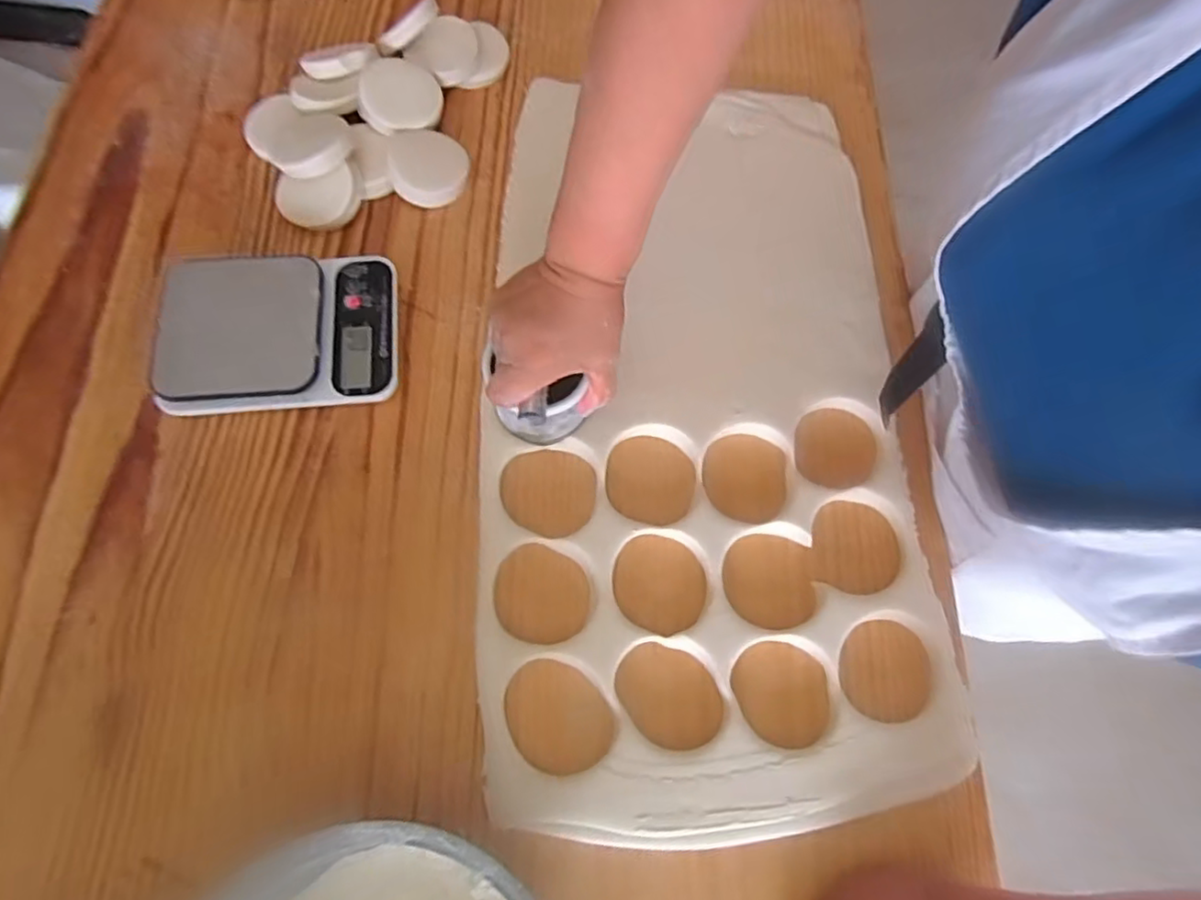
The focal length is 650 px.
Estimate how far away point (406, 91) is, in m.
0.639
